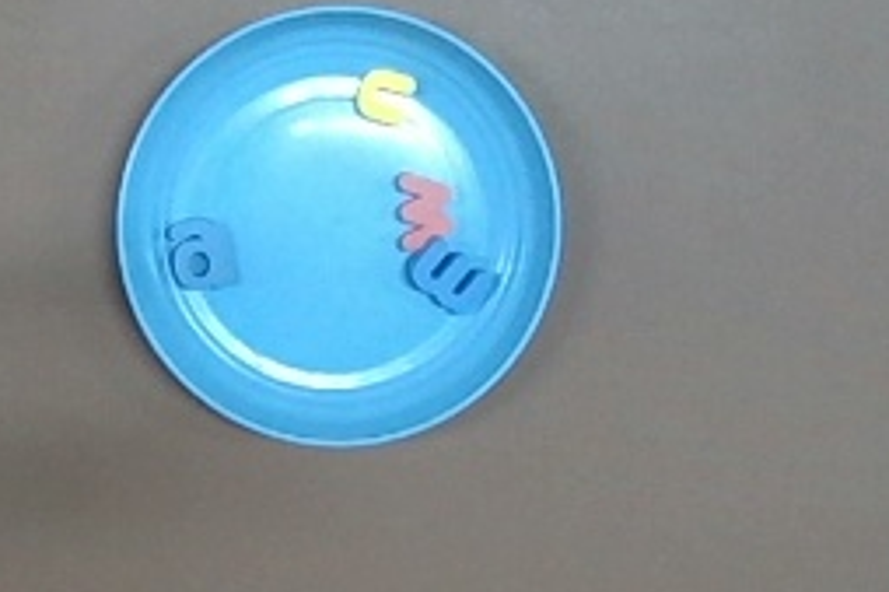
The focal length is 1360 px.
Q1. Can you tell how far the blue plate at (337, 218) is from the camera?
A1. 622 mm

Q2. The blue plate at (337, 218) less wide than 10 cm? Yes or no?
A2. No

